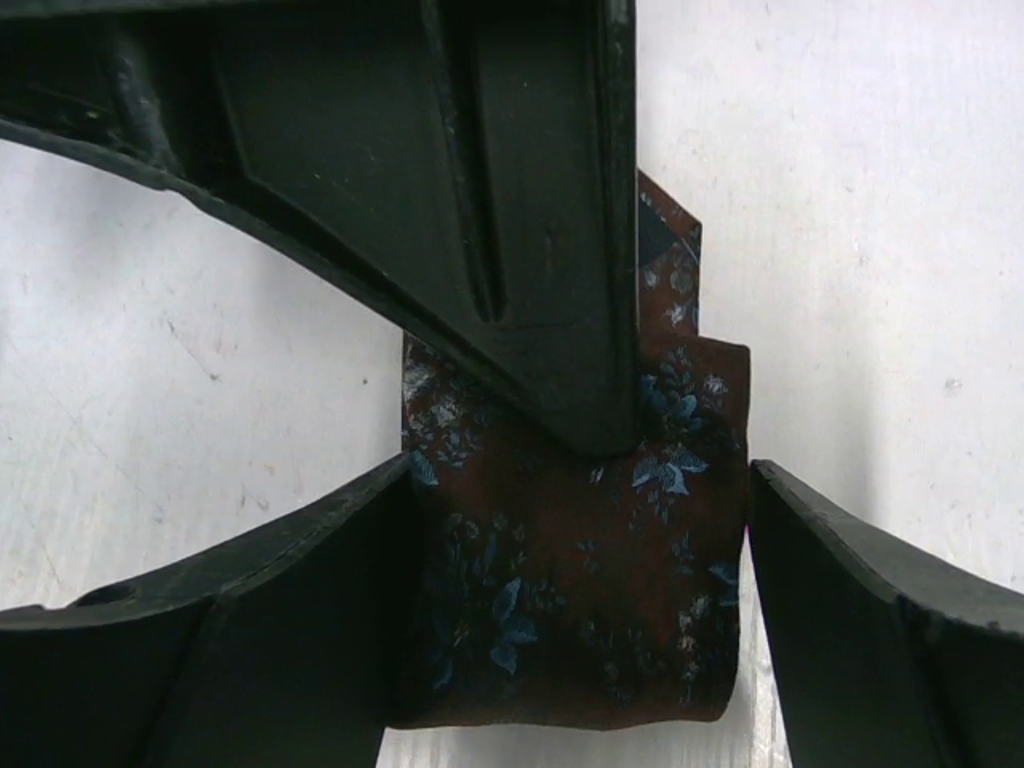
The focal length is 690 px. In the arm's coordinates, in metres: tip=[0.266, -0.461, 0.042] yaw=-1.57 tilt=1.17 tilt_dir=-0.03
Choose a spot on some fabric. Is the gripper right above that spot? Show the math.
Fabric: at (573, 620)
Where the gripper would land: (584, 489)
Gap right in the image ≈ -0.002 m
Gap up in the image ≈ -0.029 m
Image right, in the arm's axes = (cos(yaw), sin(yaw)) = (cos(-1.57), sin(-1.57)) = (0.001, -1.000)
Image up, in the arm's axes = (-sin(yaw), cos(yaw)) = (1.000, 0.001)
Move = gap right × image right + gap up × image up = -0.002 × (0.001, -1.000) + (-0.029) × (1.000, 0.001) = (-0.029, 0.002) m
Target = tip + move = (0.266, -0.461) + (-0.029, 0.002) = (0.237, -0.459) m
Distance to move = √((-0.029)² + 0.002²) = 0.029 m
Lined up (within 0.02 m)? 0.029 ≥ 0.02, so no
